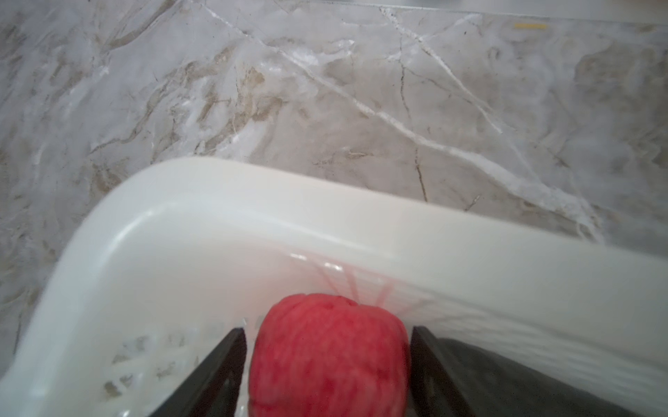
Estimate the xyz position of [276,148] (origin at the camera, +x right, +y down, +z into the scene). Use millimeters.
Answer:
(-39, -39, 173)

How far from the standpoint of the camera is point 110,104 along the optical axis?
222mm

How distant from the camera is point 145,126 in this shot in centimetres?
20.7

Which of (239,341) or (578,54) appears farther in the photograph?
(578,54)

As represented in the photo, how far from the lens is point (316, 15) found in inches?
7.49

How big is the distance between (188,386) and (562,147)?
0.20 m

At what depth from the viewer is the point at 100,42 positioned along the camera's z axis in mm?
243

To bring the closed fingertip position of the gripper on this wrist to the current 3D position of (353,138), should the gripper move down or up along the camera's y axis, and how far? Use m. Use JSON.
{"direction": "up", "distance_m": 0.094}

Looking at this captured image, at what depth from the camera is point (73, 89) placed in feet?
0.78

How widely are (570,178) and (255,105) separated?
0.682 ft

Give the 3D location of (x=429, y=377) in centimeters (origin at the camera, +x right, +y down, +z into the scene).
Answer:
(3.4, 5.4, 7.9)

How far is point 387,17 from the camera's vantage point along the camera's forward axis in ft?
0.57

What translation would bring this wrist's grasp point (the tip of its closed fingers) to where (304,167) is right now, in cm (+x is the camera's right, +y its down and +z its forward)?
(-1.6, -7.6, 7.1)

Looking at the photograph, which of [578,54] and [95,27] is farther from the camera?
[95,27]

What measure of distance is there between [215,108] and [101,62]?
0.16m

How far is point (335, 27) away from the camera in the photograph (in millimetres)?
183

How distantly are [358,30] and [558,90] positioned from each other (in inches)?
5.29

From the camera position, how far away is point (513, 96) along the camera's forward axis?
143 mm

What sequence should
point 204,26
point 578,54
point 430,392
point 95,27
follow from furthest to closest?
point 95,27 → point 204,26 → point 578,54 → point 430,392

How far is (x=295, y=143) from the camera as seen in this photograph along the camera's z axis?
171 millimetres

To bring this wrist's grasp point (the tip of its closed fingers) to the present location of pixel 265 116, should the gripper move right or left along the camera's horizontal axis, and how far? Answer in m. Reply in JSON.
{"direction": "left", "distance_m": 0.049}

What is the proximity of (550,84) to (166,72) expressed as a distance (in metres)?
0.29

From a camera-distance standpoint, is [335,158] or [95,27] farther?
[95,27]

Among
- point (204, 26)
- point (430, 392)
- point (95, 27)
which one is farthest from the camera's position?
point (95, 27)

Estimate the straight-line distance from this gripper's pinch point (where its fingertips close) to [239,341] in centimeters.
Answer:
3.3

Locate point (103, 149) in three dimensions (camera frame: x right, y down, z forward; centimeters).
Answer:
(-20.4, -4.8, 21.2)

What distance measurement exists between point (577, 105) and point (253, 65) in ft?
0.72
